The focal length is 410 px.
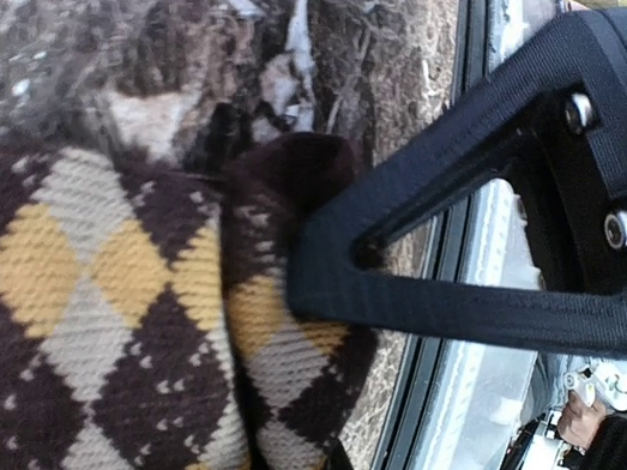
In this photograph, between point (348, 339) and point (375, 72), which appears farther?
point (375, 72)

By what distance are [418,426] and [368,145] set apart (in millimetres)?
153

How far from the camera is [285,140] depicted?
3.11 inches

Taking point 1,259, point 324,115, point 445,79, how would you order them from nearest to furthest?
1. point 1,259
2. point 324,115
3. point 445,79

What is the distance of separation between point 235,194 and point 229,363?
0.029 m

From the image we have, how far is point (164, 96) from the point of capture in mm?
69

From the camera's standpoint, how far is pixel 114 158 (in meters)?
0.063

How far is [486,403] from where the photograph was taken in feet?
1.000

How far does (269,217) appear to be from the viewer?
0.230 feet

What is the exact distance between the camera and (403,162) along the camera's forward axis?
74mm

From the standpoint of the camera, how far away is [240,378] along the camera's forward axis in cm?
7.1

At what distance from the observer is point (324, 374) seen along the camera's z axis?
72 mm

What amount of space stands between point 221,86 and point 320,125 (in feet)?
0.108

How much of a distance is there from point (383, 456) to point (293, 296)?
0.132 m

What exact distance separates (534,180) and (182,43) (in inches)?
3.17

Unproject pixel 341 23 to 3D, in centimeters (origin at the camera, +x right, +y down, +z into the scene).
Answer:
(0.8, -6.0, 10.6)

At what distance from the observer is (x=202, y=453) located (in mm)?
64

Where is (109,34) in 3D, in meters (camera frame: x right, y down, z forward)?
(-0.034, -0.034, 0.058)

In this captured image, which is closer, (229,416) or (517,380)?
(229,416)

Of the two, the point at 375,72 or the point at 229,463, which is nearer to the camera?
the point at 229,463

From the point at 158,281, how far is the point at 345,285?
32mm

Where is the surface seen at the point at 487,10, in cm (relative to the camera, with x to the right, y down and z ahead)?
(10.8, -13.8, 21.2)

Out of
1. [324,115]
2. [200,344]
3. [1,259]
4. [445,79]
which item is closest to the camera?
[1,259]
